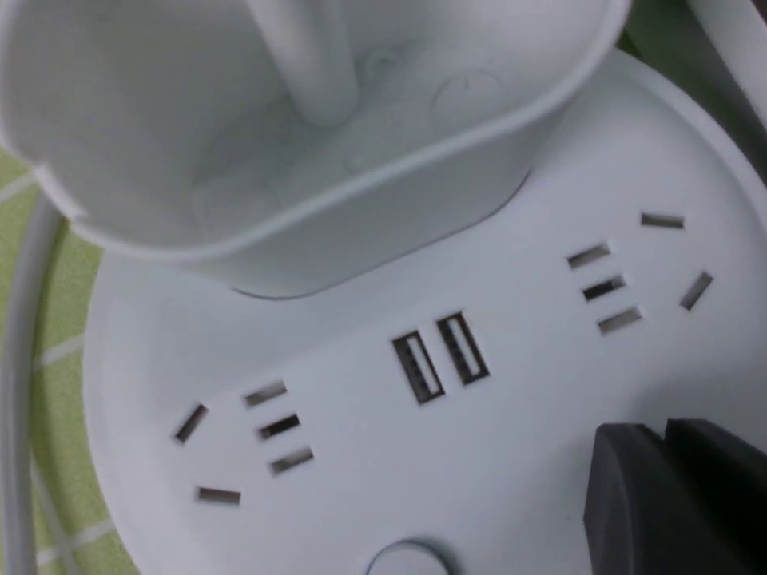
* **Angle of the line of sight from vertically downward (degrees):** 6
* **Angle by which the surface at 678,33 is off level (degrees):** 72
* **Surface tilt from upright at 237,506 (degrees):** 89
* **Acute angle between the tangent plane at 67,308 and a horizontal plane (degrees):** 0
